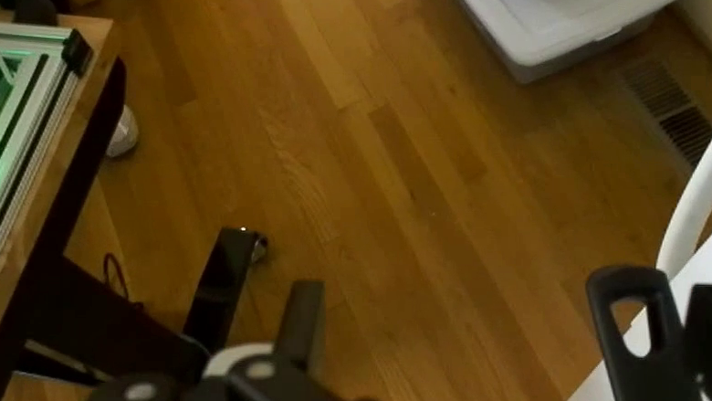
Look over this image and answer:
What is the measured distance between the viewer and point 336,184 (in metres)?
1.545

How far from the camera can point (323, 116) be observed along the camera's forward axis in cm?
164.5

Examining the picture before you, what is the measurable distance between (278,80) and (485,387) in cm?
91.1

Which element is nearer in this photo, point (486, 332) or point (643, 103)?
point (486, 332)

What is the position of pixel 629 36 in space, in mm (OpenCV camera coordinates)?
(659, -395, 1614)

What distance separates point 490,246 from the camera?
56.19 inches

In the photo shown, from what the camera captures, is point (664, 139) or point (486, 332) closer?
point (486, 332)

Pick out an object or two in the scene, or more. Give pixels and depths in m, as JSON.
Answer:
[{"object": "handle", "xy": [653, 367], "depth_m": 0.242}]

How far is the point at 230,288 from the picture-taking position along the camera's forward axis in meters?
1.282

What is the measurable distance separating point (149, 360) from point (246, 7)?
1135 mm

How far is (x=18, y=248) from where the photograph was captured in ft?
2.165

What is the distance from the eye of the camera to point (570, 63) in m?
1.616

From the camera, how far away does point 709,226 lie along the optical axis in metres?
1.360

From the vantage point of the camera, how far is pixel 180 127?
1678 mm

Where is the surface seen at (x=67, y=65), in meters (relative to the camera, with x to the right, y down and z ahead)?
(-0.310, -0.145, 0.738)

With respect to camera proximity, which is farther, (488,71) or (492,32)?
(488,71)

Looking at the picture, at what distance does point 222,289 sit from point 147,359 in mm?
291

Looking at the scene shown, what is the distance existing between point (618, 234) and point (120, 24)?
140.8 centimetres
